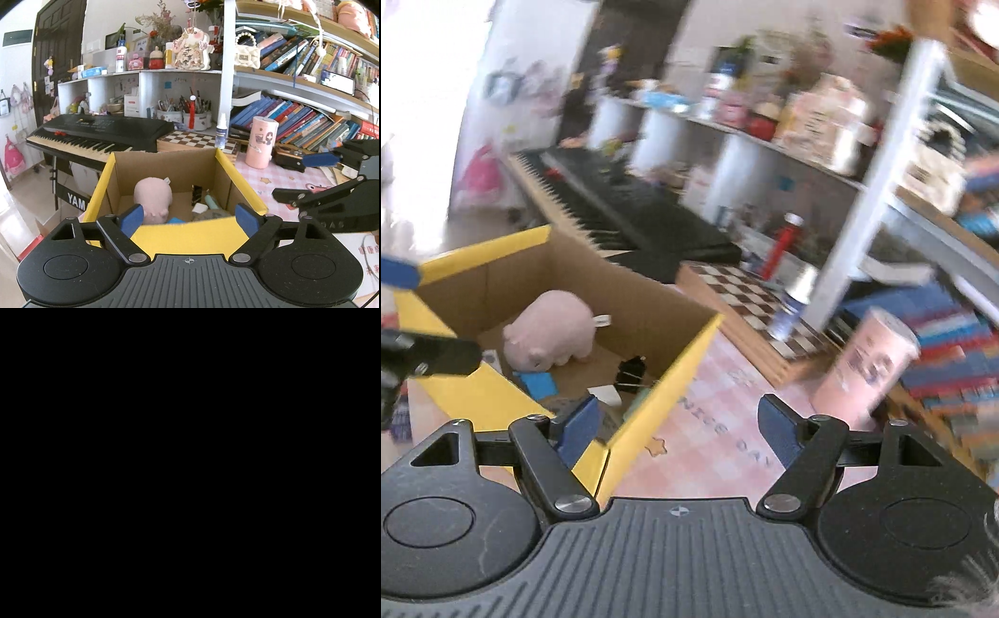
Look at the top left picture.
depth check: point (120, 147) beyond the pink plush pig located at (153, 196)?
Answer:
yes
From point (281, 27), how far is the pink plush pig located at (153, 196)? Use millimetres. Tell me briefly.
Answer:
Straight line: 692 mm.
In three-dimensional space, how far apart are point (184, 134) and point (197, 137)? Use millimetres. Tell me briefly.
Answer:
About 59 mm apart.
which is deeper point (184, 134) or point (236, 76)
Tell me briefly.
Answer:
Point (236, 76) is further.
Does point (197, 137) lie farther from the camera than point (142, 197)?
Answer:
yes
